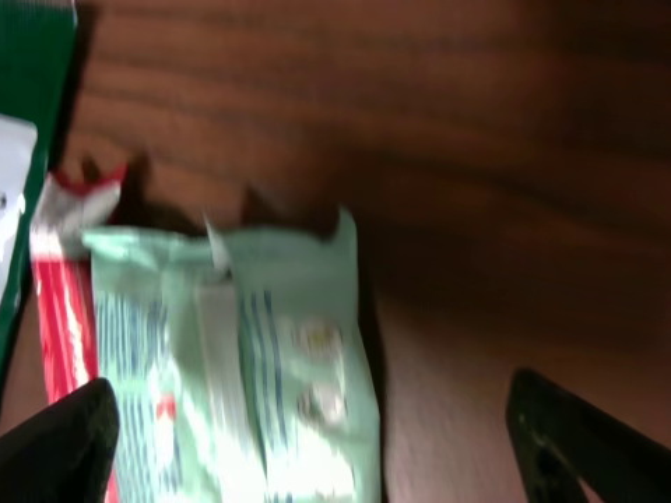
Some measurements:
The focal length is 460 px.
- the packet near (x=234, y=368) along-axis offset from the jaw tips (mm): 19
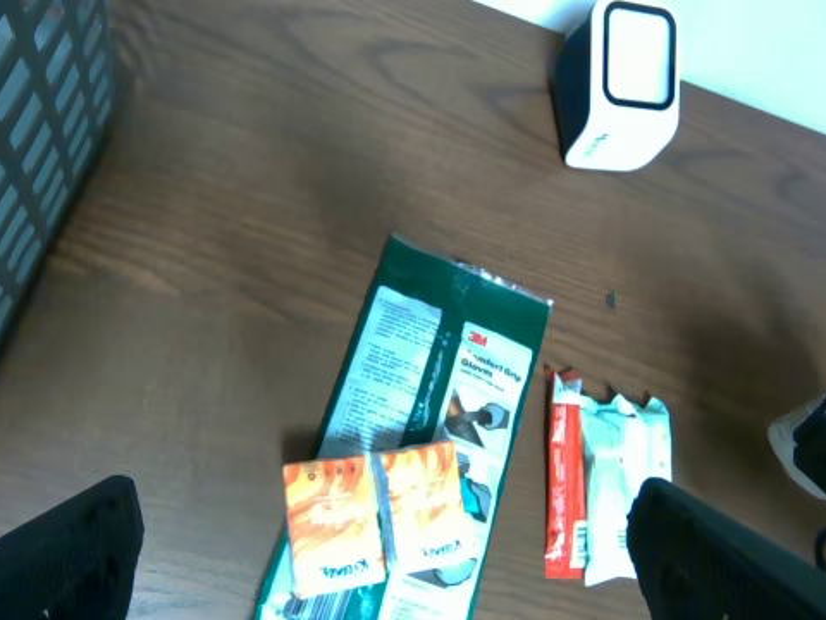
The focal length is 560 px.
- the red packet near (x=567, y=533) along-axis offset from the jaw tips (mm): 216
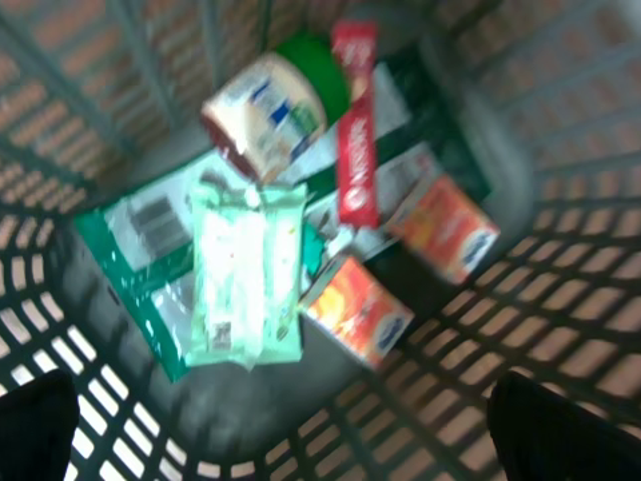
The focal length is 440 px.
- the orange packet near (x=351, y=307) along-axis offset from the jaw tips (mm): 188
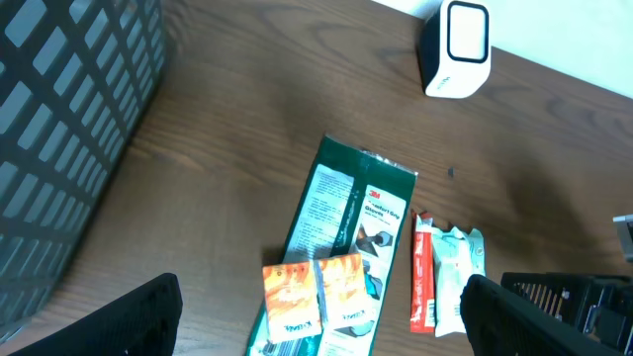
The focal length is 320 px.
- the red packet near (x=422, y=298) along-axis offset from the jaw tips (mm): 222
